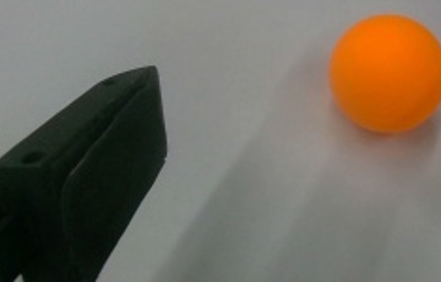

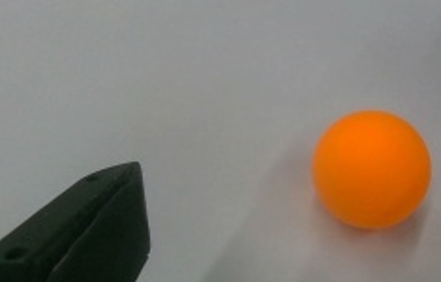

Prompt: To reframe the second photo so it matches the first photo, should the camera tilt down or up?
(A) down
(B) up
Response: (A) down

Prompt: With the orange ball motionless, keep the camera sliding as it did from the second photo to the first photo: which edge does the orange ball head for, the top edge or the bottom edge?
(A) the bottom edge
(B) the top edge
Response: (B) the top edge

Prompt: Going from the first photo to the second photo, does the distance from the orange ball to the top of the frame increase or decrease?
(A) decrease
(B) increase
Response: (B) increase

